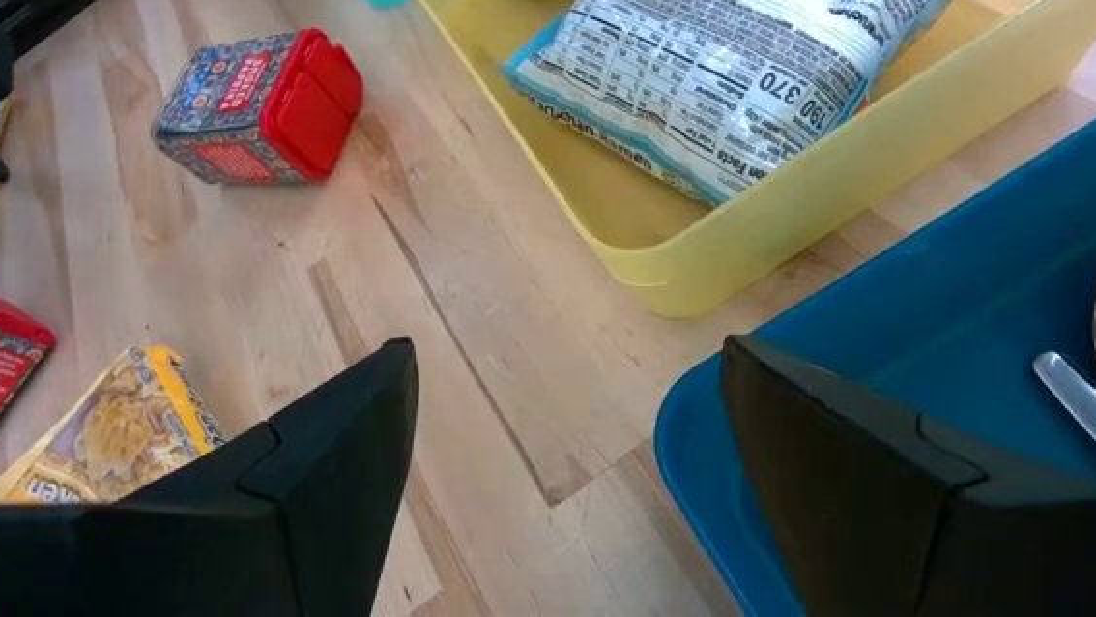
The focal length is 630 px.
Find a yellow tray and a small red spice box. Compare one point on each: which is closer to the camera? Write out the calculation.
Yellow tray: pixel (685, 252), depth ≈ 16.3 cm
Small red spice box: pixel (254, 122), depth ≈ 28.1 cm
Compare the depths: 16.3 < 28.1
Closer: yellow tray
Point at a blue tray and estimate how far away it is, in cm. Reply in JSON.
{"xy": [934, 325], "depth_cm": 17.8}
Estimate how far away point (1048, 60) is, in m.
0.184
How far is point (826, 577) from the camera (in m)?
0.083
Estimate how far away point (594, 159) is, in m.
0.259
